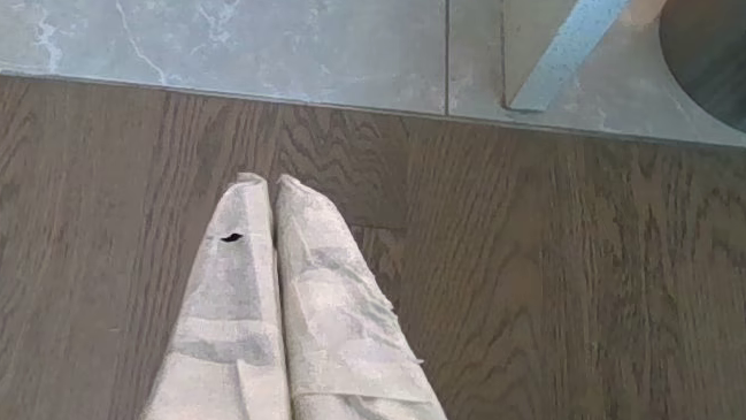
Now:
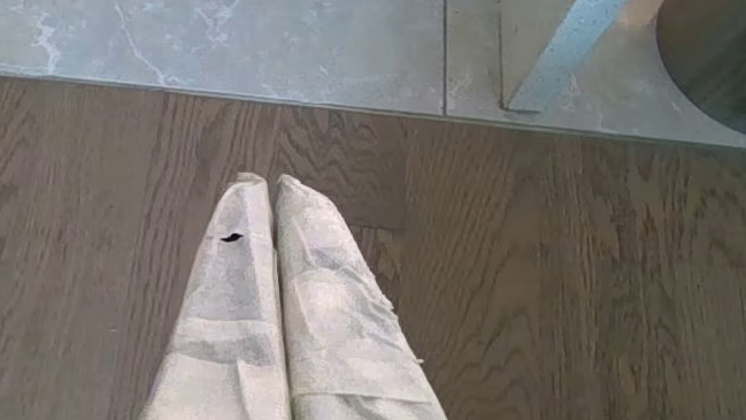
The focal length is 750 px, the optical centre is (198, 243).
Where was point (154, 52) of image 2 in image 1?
[156, 51]
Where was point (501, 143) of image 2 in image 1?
[503, 142]
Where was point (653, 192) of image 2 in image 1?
[656, 192]
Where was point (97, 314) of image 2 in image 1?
[98, 314]
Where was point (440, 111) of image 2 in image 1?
[442, 110]
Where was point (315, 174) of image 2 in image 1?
[317, 173]
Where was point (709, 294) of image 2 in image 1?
[712, 294]
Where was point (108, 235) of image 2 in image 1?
[109, 234]
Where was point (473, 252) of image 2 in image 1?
[474, 252]
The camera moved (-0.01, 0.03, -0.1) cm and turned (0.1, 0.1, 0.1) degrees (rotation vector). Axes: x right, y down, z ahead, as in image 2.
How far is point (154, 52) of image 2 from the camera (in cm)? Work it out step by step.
In image 1: (156, 51)
Lens distortion: small
Corrected for the turn = (156, 51) rotated by (-0.1, -0.1, -0.1) degrees = (154, 52)
Disparity in x = 154 - 154 = 0 px, too small to triangulate
Depth ~ 84.0 cm
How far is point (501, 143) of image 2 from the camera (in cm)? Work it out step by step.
In image 1: (503, 142)
Lens distortion: small
Corrected for the turn = (503, 142) rotated by (-0.1, -0.1, -0.1) degrees = (501, 143)
Disparity in x = 501 - 501 = 0 px, too small to triangulate
Depth ~ 78.9 cm
